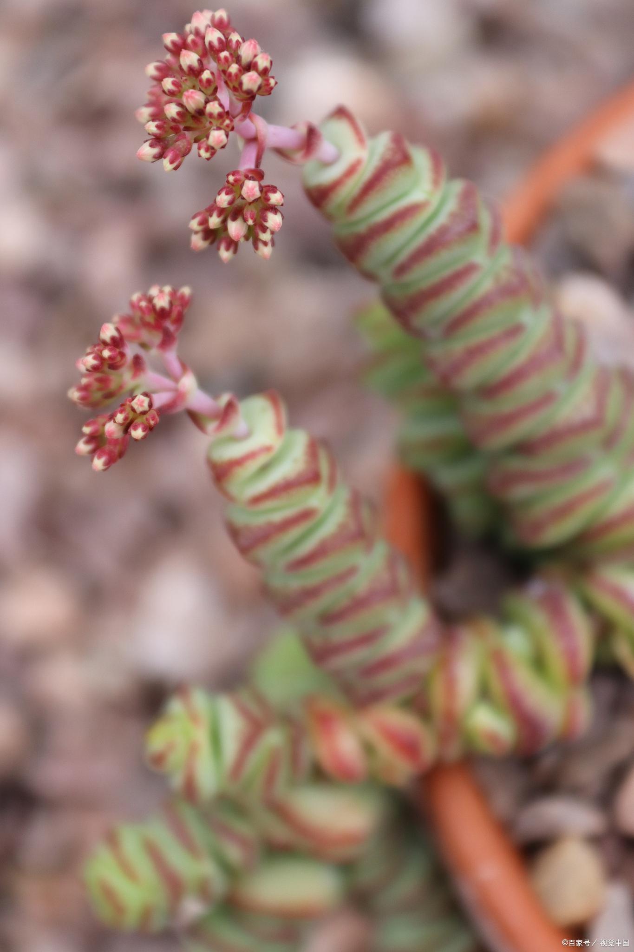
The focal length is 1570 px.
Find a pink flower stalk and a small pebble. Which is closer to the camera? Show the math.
Pink flower stalk: at (137, 376), depth ~ 21.4 cm
Small pebble: at (569, 881), depth ~ 25.9 cm
Compare the depths: 21.4 < 25.9
Closer to the camera: pink flower stalk
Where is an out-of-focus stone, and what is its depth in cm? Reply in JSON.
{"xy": [558, 820], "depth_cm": 26.4}
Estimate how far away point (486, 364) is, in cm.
23.8
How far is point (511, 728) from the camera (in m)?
0.259
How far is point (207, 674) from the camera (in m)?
0.349
